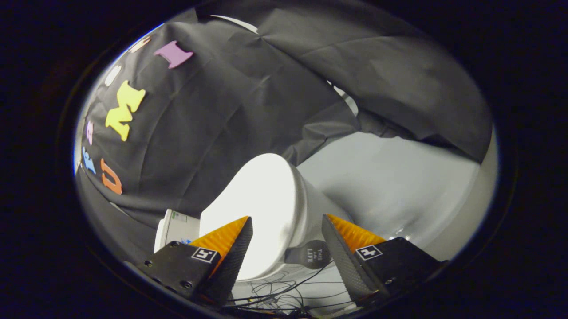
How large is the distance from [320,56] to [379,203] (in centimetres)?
74.7

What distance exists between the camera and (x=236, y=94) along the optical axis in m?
0.759

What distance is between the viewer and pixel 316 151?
1.035m

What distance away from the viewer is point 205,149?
0.831 meters

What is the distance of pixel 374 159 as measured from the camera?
2.048 feet

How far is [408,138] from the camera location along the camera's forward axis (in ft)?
1.638

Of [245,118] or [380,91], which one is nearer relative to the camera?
[380,91]

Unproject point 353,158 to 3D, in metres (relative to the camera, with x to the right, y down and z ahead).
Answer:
(0.366, -0.021, 0.739)

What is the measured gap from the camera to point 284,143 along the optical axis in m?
1.085

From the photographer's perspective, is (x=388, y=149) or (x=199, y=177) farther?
(x=199, y=177)

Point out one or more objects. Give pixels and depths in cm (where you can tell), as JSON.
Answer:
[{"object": "tank", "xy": [175, 228]}, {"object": "bowl", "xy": [310, 208]}, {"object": "toilet lid", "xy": [255, 204]}, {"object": "floor", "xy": [390, 186], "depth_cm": 47.4}]

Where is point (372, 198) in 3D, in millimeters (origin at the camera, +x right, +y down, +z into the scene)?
(359, 180, 509)

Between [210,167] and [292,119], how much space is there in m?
0.696

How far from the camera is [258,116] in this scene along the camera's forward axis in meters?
0.902

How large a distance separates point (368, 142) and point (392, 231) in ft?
1.823

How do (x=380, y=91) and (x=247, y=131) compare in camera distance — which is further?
(x=247, y=131)

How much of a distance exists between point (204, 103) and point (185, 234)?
2.614 feet

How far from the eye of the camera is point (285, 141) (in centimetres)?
107.2
